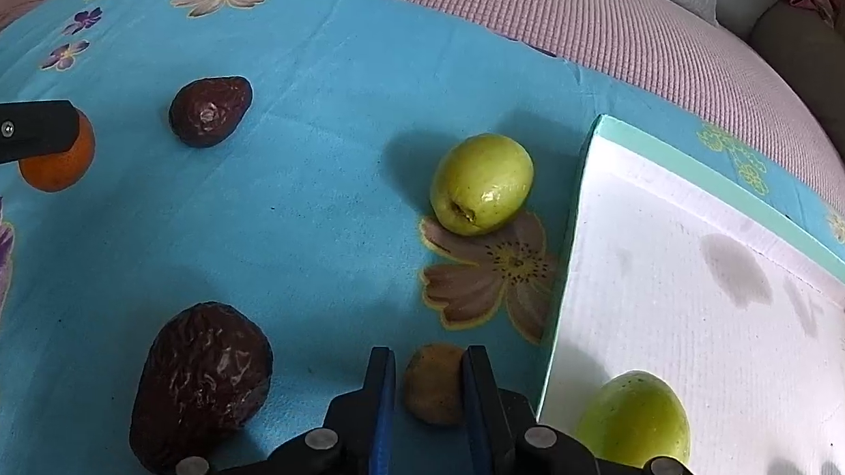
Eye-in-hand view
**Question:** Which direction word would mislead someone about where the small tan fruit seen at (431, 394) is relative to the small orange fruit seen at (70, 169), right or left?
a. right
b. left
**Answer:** b.

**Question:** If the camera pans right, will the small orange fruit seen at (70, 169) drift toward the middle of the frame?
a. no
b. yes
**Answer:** a.

